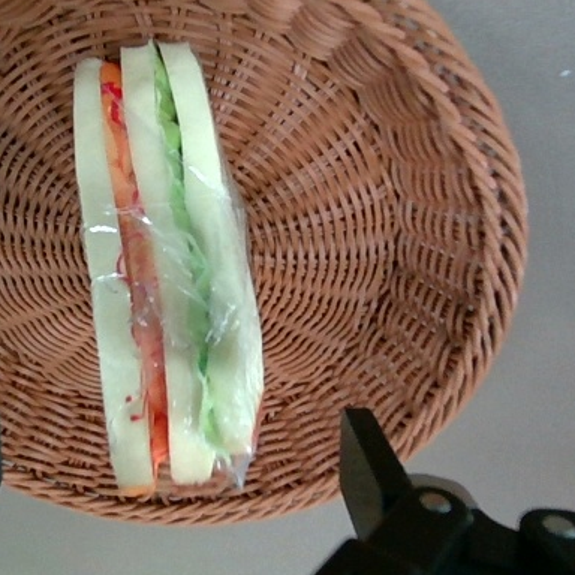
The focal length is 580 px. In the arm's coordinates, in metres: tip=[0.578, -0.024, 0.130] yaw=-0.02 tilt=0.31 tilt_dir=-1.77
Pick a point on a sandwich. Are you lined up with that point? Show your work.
Sandwich: at (166, 328)
Where the gripper would land: (181, 376)
Error right in the image ≈ -0.005 m
Error up in the image ≈ 0.011 m
Image right, in the arm's axes = (cos(yaw), sin(yaw)) = (cos(-0.02), sin(-0.02)) = (1.000, -0.020)
Image up, in the arm's axes = (-sin(yaw), cos(yaw)) = (0.020, 1.000)
Move = error right × image right + error up × image up = -0.005 × (1.000, -0.020) + 0.011 × (0.020, 1.000) = (-0.005, 0.011) m
Goal = tip + move = (0.578, -0.024) + (-0.005, 0.011) = (0.573, -0.013) m
Length of the move = √((-0.005)² + 0.011²) = 0.012 m
Lined up (within 0.02 m)? 0.012 < 0.02, so yes
